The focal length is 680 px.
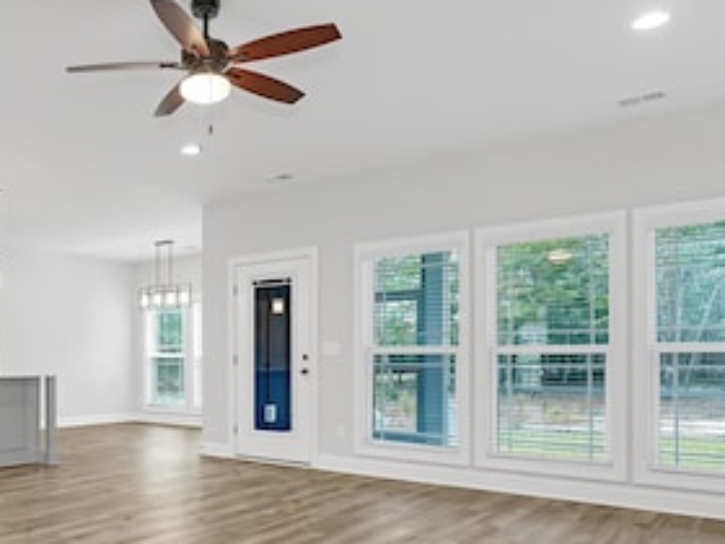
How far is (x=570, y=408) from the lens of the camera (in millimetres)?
5740

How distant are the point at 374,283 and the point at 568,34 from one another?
9.82 ft

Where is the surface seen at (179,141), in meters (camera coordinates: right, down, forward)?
(-1.46, -1.03, 5.32)

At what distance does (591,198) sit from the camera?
5842 millimetres

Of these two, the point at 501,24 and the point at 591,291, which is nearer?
the point at 501,24

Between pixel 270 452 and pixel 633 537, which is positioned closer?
pixel 633 537

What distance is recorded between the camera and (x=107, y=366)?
1079 centimetres

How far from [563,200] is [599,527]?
2.47 metres

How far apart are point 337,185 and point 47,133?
2.87 meters

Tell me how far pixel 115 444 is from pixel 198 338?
10.2 ft

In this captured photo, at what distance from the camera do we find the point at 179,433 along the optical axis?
9.32 m

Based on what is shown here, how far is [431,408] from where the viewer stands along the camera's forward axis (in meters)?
6.28

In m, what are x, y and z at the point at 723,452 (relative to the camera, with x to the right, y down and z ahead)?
(2.35, 1.28, 5.32)

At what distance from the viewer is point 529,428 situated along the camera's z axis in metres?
5.87

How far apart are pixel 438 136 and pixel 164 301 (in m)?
6.14

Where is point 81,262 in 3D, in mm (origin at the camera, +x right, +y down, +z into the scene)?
(-4649, -199, 10584)

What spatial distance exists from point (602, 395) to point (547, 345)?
52 centimetres

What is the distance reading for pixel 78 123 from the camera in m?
4.72

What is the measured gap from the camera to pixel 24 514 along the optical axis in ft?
13.3

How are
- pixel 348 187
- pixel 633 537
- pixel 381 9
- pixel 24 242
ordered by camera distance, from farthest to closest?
pixel 24 242 > pixel 348 187 > pixel 633 537 > pixel 381 9

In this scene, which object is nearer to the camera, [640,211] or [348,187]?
[640,211]

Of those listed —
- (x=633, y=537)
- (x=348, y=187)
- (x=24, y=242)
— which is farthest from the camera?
(x=24, y=242)

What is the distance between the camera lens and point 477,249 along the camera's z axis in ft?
20.2
